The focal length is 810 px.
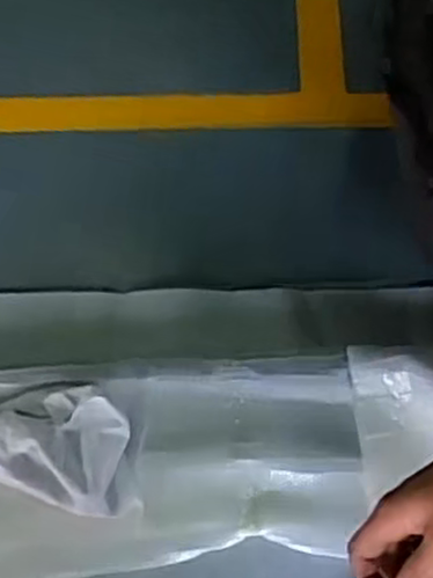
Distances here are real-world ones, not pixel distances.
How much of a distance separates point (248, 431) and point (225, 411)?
0.059 m

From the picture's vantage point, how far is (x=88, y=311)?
67.95 inches

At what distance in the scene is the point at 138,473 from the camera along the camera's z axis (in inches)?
60.00

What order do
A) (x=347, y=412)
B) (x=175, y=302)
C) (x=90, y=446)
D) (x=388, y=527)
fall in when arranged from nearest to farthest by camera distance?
(x=388, y=527), (x=90, y=446), (x=347, y=412), (x=175, y=302)

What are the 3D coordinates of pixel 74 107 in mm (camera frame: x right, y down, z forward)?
(-340, -438, 1972)

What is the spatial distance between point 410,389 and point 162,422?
47.3 cm

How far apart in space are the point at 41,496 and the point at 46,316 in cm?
40.9

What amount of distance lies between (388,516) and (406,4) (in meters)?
1.120

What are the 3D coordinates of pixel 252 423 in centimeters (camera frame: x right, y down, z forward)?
(7.2, 26.1, 158.0)

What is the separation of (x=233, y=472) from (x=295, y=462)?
0.117 metres

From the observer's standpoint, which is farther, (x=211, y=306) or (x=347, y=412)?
(x=211, y=306)

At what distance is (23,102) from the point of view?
197.3cm

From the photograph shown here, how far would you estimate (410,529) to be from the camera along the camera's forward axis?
1.728 ft

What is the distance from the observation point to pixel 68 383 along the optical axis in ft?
5.034

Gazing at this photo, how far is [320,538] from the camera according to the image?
1.445 meters

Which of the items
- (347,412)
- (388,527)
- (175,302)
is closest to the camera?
(388,527)

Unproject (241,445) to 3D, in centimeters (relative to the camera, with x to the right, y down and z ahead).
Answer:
(4.8, 29.5, 154.0)

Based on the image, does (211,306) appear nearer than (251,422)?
No

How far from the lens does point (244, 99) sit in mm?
1995

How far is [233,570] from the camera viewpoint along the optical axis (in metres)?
1.441

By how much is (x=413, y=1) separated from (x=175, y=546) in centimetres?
105.7

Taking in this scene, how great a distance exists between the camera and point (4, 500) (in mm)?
1521

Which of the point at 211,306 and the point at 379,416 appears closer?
the point at 379,416
